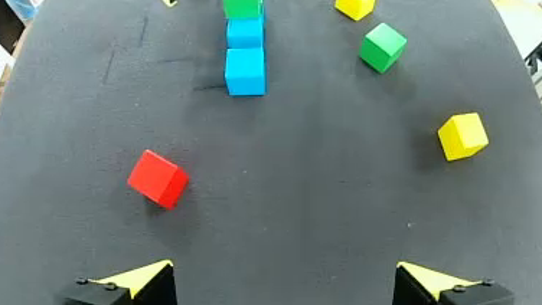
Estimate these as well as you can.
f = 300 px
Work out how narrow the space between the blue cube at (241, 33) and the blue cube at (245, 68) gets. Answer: Around 0.5 inches
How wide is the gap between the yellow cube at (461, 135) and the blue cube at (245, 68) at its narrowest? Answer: Around 6.1 inches
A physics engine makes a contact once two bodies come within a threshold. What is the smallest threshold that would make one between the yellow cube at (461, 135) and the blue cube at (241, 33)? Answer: Around 6.8 inches
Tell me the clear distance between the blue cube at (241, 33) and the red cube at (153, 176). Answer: Around 4.5 inches
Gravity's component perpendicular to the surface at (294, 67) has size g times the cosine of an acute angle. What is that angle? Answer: Around 0 degrees
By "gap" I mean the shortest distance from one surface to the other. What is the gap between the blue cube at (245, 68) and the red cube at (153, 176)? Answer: Around 3.0 inches
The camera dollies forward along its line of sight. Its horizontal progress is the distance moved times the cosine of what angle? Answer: Around 69 degrees
